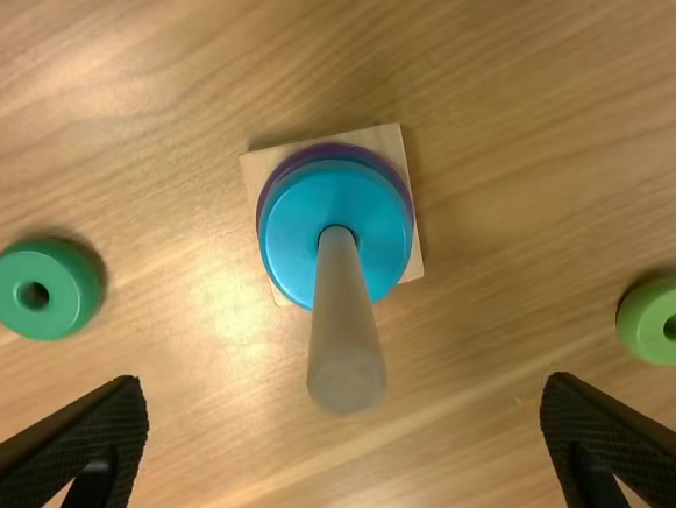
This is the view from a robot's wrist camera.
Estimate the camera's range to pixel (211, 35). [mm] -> 231 mm
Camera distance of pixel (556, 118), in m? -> 0.247 m
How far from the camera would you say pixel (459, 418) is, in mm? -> 295 mm
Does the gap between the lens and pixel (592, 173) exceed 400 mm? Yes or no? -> no
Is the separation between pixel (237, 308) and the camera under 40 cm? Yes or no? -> yes
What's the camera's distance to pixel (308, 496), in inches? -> 12.1 in
